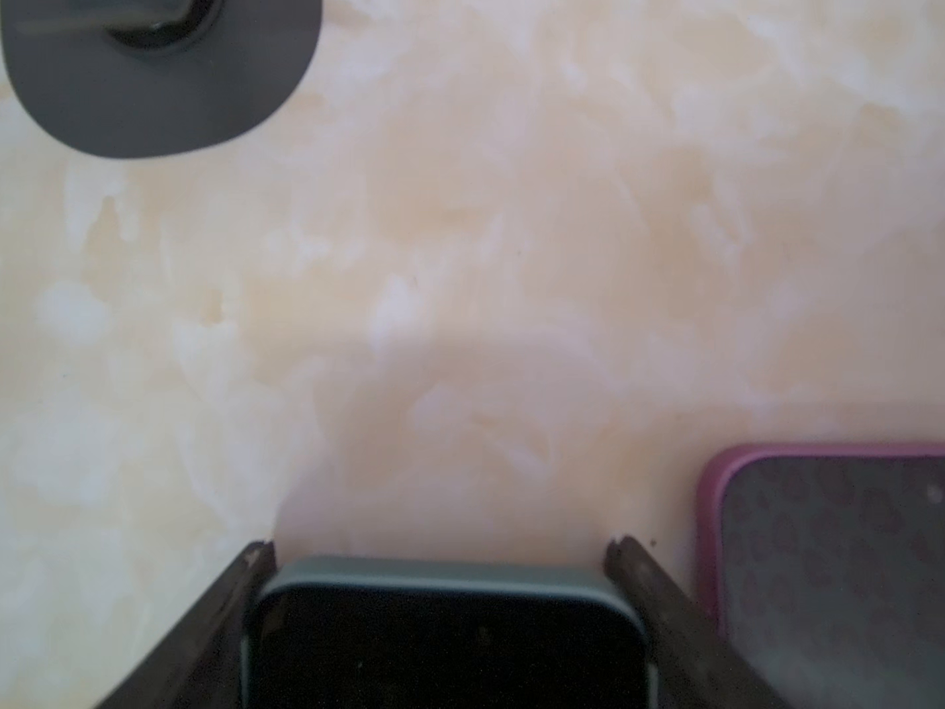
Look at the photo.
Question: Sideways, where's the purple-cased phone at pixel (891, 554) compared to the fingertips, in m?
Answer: right 0.090

